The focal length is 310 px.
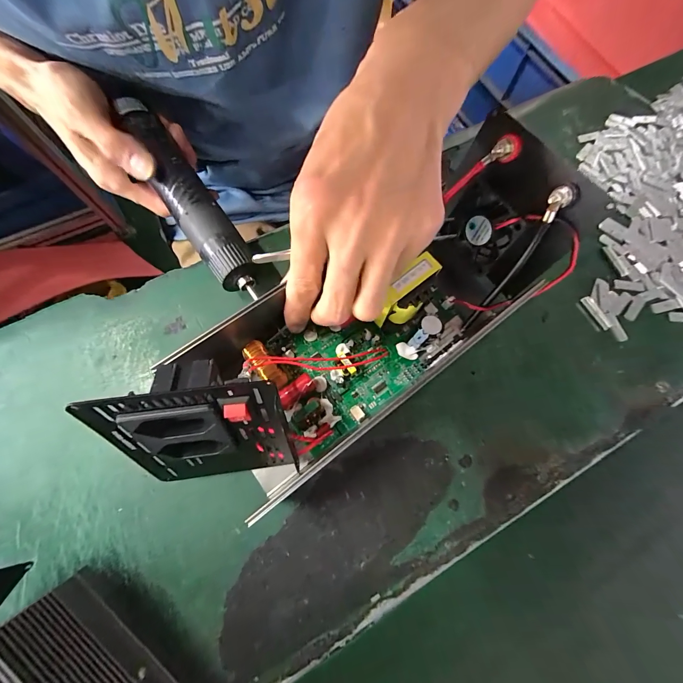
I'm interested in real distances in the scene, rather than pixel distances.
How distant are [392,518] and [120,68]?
38.3 centimetres

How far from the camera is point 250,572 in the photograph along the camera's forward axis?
19.5cm

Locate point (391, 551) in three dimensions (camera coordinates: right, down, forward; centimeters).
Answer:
(3.2, 13.6, 20.2)

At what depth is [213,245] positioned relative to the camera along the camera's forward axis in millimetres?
225

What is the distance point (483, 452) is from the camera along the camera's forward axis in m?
0.223

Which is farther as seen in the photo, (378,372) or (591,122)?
(591,122)

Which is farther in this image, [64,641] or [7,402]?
[7,402]

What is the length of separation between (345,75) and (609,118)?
267 mm

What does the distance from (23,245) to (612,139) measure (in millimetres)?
1248

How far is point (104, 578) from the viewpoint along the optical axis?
0.193 meters

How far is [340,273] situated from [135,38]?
21.8 centimetres

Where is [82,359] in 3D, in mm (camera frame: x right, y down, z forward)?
(-193, 13, 232)

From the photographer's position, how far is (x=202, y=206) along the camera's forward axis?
227 millimetres

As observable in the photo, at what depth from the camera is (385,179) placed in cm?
14.6

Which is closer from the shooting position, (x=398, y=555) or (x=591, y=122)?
(x=398, y=555)

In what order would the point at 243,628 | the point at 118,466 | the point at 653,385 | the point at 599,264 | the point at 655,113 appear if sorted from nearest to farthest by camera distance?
the point at 243,628, the point at 118,466, the point at 653,385, the point at 599,264, the point at 655,113

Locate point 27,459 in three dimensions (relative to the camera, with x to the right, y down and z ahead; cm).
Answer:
(-21.4, 8.0, 21.2)

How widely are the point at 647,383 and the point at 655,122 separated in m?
0.272

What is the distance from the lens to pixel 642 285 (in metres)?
0.262

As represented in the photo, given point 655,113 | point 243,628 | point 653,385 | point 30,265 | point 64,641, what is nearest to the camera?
point 64,641

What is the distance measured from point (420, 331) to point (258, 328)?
112 millimetres

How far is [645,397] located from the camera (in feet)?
0.778

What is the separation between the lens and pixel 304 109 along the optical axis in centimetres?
29.0
